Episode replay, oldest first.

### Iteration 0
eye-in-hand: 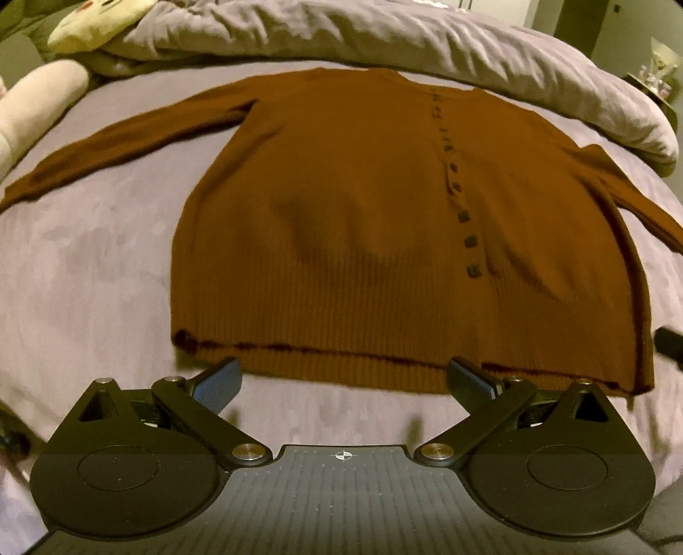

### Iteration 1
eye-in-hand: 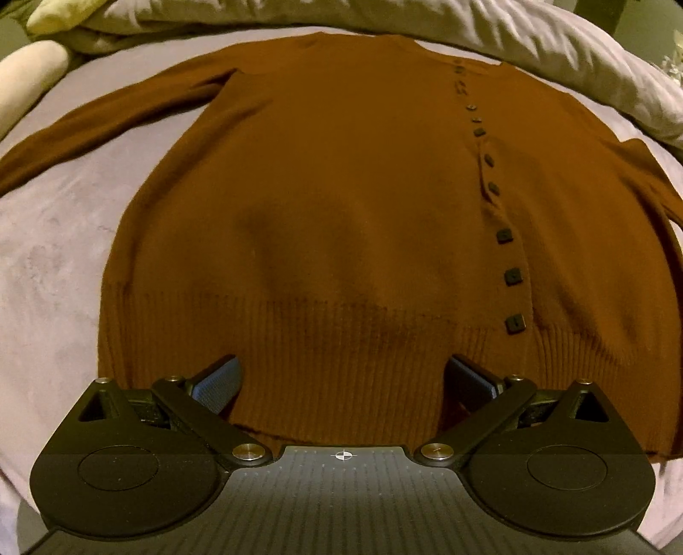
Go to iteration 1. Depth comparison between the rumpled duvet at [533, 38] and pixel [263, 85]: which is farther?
rumpled duvet at [533, 38]
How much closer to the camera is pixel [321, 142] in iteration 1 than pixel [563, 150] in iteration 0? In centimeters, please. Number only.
16.4

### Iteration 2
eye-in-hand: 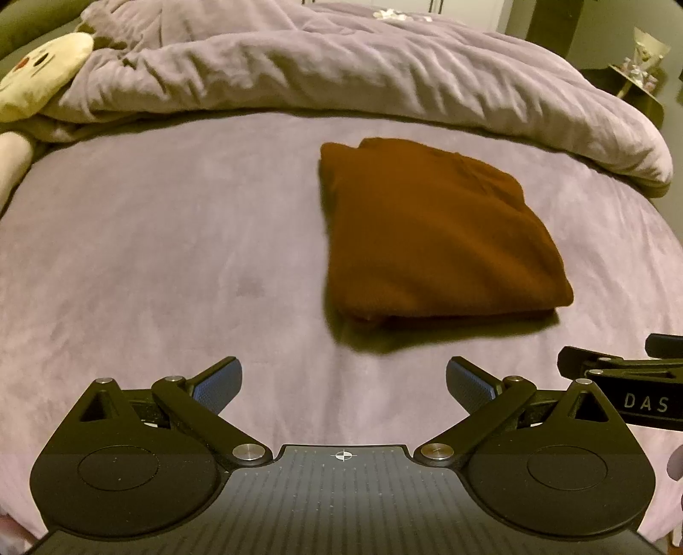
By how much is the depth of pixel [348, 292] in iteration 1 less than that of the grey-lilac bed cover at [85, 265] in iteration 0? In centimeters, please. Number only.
6.2
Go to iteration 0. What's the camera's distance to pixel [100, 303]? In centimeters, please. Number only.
19.7
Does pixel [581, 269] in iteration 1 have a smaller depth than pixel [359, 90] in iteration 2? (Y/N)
Y.
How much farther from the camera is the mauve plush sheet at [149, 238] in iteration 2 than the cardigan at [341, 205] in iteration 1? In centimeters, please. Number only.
13.4
